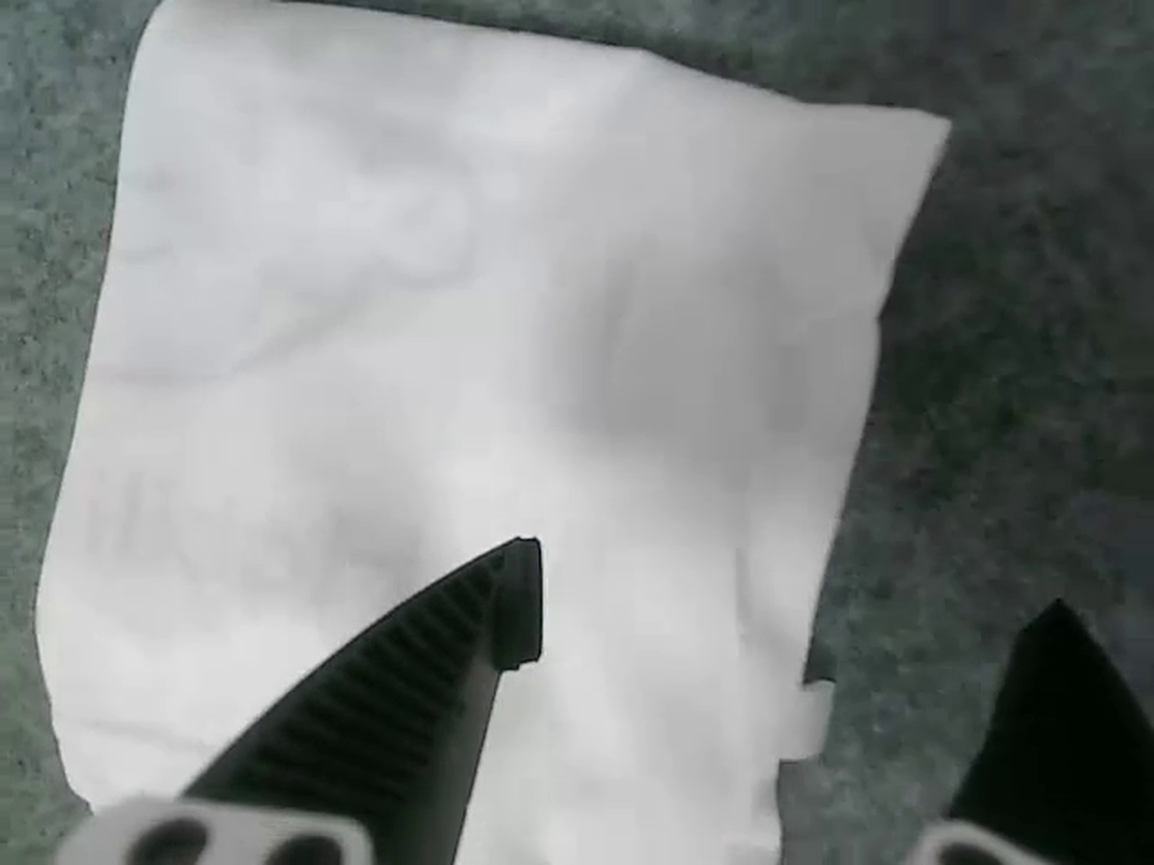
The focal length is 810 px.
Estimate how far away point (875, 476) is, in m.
0.157
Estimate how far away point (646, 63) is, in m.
0.159
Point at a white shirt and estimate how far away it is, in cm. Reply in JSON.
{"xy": [469, 381], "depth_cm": 17.0}
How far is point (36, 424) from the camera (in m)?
0.202
